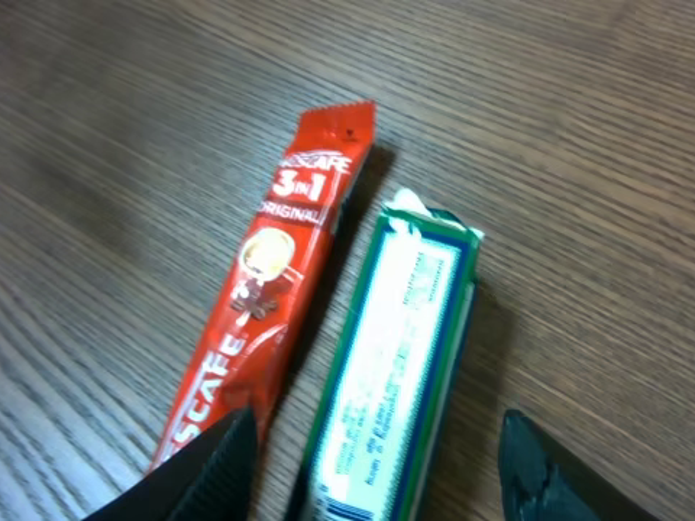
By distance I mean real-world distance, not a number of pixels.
Input: How far is point (285, 385) located from point (232, 164)? A rough figure will do. Tell me briefly.
Output: The 3D distance between point (285, 385) and point (232, 164) comes to 80 mm.
Input: ok so point (440, 343) and point (61, 200), which one is further away from the camera in this shot
Use a full sentence.
Output: Given point (440, 343) and point (61, 200), the farther one from the lens is point (61, 200).
Input: Depth reading at point (174, 78)? A rough figure will do. Use a full sentence.
Output: Relative to the camera, point (174, 78) sits at a depth of 189 mm.
